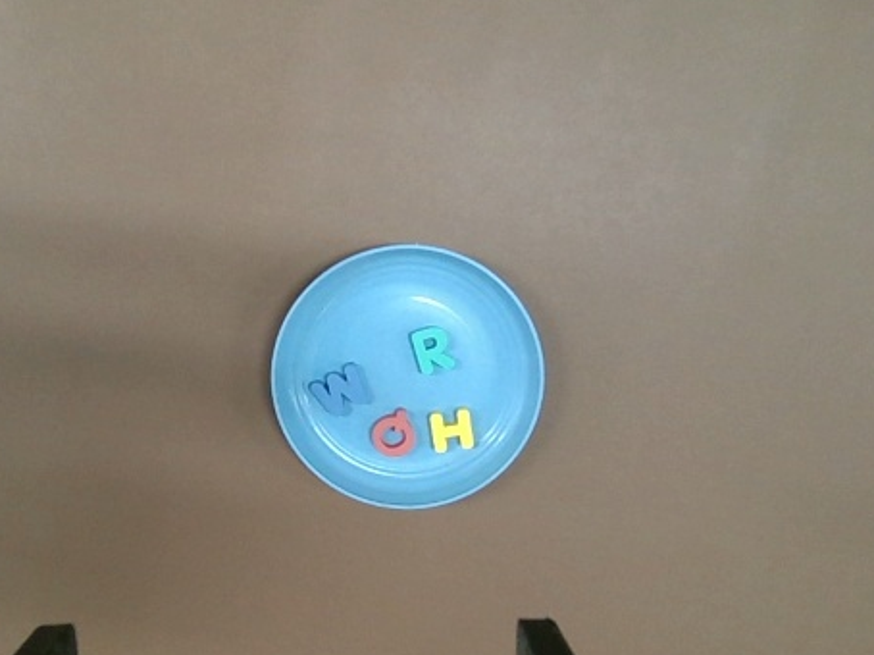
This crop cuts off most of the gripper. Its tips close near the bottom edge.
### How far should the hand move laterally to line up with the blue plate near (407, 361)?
5.8 centimeters right, more or less.

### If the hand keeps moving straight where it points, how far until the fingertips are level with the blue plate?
The blue plate: 39.8 centimeters.

